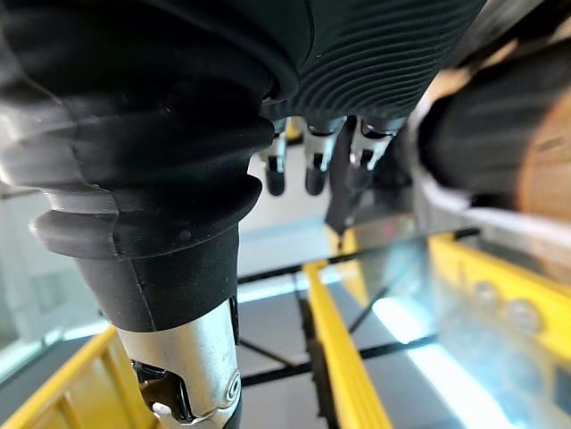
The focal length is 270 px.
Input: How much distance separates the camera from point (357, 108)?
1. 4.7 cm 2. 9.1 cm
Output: 2.
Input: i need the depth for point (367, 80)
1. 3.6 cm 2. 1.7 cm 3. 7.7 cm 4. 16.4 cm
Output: 3.
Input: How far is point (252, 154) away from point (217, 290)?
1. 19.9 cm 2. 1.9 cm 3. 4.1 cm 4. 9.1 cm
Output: 3.
